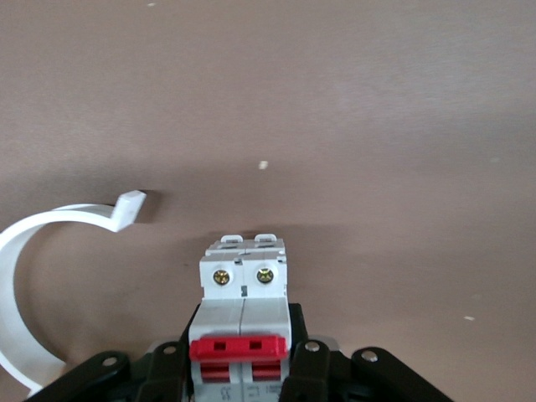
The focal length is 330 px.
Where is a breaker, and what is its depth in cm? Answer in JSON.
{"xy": [243, 323], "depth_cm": 11.7}
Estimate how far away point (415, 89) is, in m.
0.176
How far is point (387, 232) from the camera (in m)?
0.191
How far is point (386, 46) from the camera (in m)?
0.173
